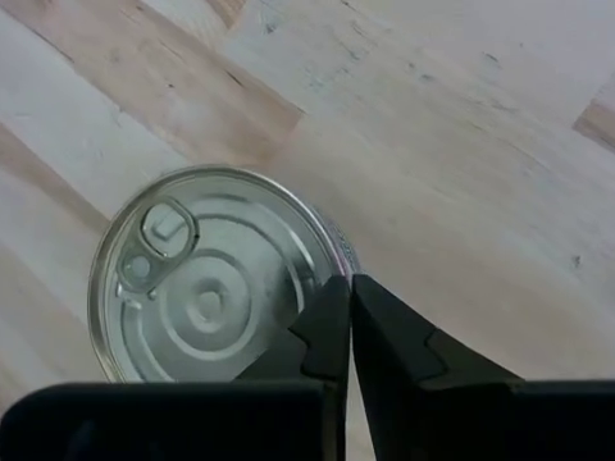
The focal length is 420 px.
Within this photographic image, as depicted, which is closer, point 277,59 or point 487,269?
point 487,269

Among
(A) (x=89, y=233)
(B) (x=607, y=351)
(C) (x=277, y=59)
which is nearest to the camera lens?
(B) (x=607, y=351)

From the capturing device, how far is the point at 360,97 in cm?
15.3

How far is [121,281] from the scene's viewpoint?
0.136 metres

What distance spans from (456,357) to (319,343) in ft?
0.071

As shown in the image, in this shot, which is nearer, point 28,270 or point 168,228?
point 168,228

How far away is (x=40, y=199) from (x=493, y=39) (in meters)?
0.206

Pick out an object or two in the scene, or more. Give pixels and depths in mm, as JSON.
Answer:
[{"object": "can", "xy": [219, 290], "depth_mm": 133}]

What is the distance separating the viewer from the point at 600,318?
12.9cm

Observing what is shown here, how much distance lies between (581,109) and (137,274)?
6.01 inches

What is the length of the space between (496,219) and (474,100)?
4.1 cm

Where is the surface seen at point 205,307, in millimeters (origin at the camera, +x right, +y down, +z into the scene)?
(-32, 24, 133)

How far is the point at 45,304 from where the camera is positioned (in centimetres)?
19.7

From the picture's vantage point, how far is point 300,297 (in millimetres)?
128

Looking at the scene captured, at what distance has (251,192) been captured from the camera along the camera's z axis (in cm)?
13.3

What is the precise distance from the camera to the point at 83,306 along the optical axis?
0.191 meters

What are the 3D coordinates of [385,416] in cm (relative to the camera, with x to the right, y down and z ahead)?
(1.4, 3.4, 7.6)

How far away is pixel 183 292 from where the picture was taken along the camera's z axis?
13.4cm
